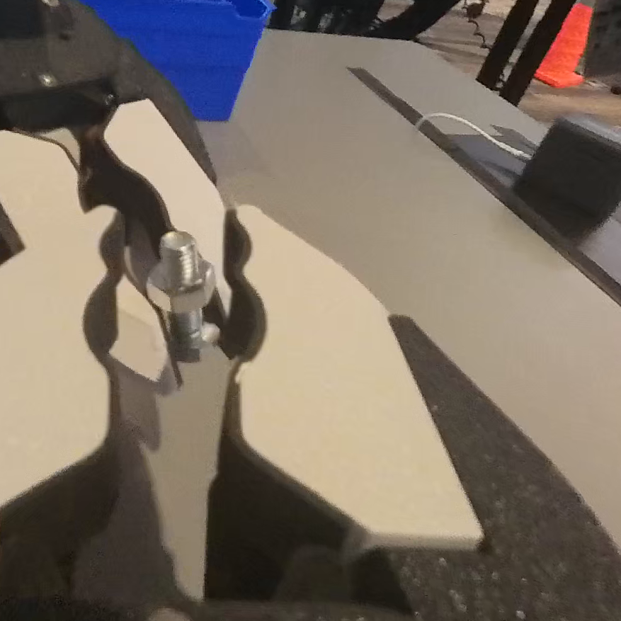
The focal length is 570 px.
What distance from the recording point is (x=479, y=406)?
0.287 ft

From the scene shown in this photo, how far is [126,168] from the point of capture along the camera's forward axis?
6.62 inches

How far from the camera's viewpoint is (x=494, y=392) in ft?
1.128

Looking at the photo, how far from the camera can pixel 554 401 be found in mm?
354

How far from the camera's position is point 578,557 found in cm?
7.2

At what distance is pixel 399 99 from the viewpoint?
2.103ft

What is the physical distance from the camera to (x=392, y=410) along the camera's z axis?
8.3 centimetres

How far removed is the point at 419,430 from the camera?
0.082 meters
